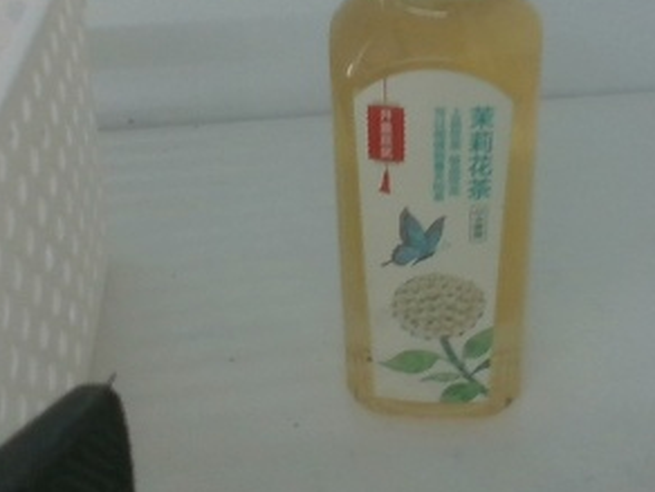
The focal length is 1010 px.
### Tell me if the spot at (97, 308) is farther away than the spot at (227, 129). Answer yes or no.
no

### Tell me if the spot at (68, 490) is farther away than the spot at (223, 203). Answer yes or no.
no

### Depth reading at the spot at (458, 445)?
In this image, the depth of the spot at (458, 445) is roughly 33.3 cm.

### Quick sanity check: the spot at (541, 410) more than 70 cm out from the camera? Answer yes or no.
no

